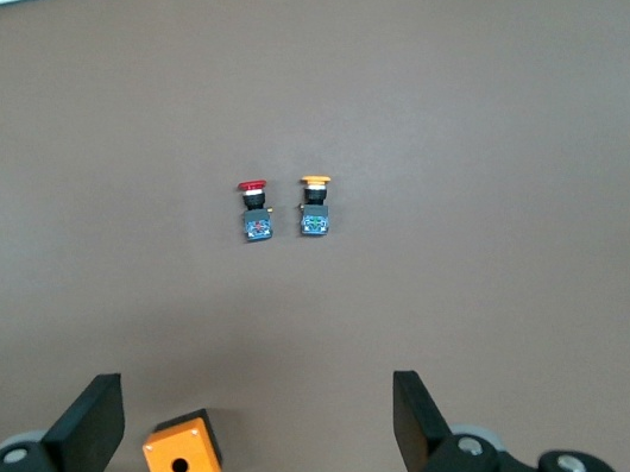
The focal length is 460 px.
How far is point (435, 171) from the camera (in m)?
0.634
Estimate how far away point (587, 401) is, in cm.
63.0
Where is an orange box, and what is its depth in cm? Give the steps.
Location: (181, 450)
Endpoints: (148, 468), (216, 446)
Apparent size = √((216 - 148)² + (468 - 446)²) = 71 px
True size ≈ 8.5 cm
Depth = focal length × true size / apparent size = 460 × 8.5 / 71 = 55.1 cm
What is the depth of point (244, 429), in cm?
62.6
